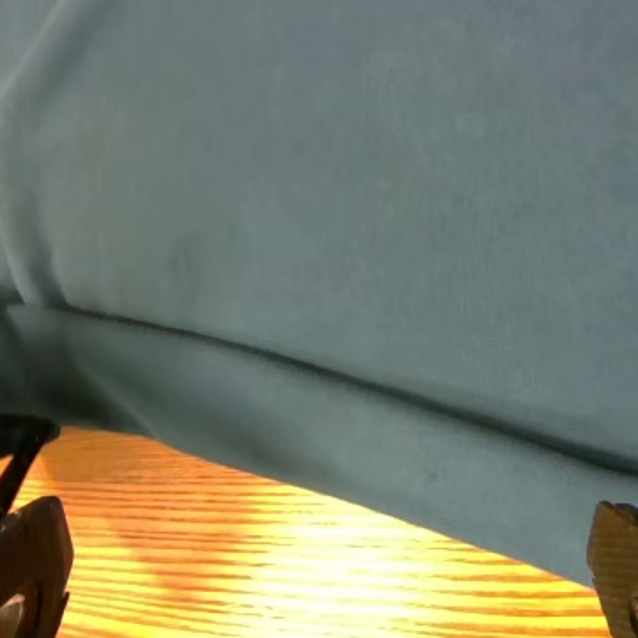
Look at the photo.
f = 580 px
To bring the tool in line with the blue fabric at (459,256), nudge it right.
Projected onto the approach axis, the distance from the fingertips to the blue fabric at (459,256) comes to 17.0 cm.
